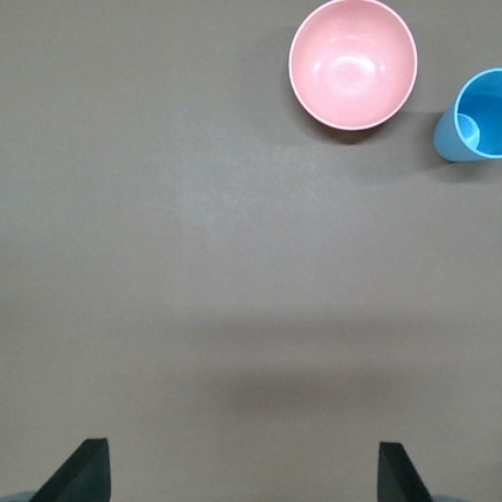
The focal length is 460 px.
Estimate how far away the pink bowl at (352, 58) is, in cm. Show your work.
Real size: about 13.5 cm
Edge pixels: (289, 64), (416, 64)
Size in pixels = 416 - 289 = 127 px
Distance = focal length * real size / size in pixels = 460 * 13.5 / 127 = 48.9 cm
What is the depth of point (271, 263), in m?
0.556
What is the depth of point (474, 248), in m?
0.551
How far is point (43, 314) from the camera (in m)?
0.566
